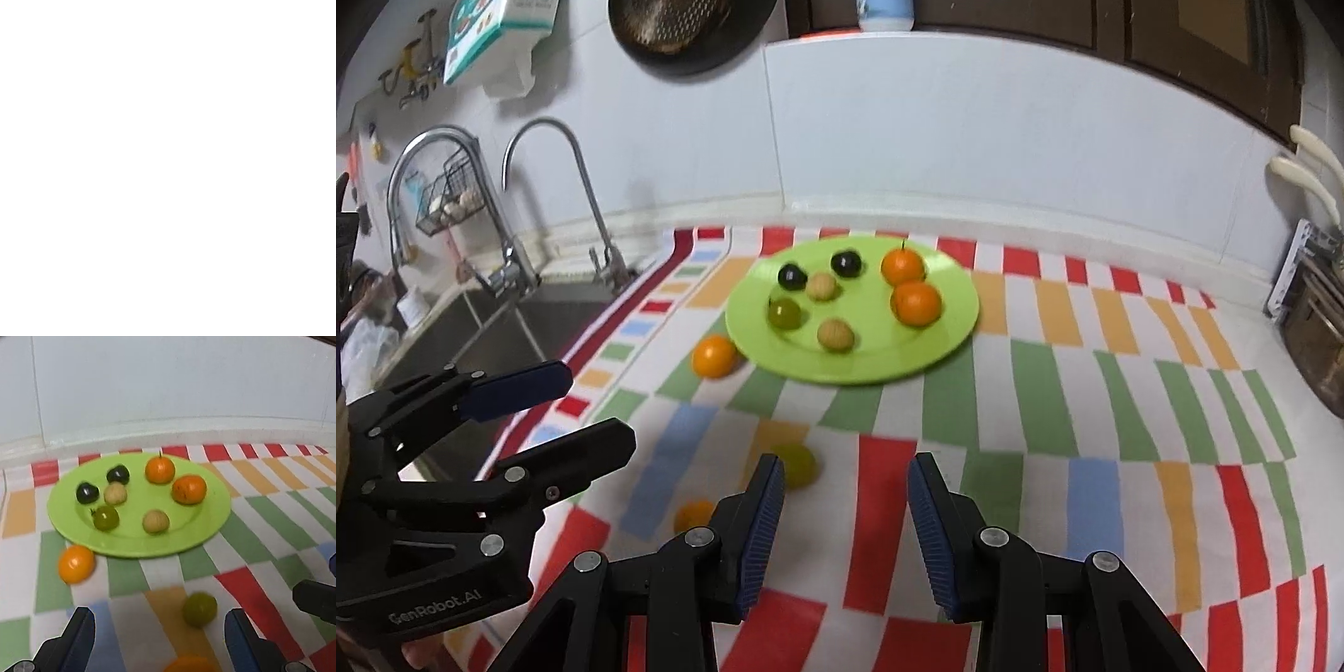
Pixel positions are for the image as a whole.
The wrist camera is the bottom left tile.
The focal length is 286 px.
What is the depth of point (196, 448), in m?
0.463
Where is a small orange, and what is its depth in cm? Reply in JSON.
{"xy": [76, 563], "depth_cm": 24.3}
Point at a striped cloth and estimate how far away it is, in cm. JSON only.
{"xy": [279, 523], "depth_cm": 33.4}
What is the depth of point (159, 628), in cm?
22.2
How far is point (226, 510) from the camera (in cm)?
31.9
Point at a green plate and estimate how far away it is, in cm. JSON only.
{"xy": [211, 523], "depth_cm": 30.3}
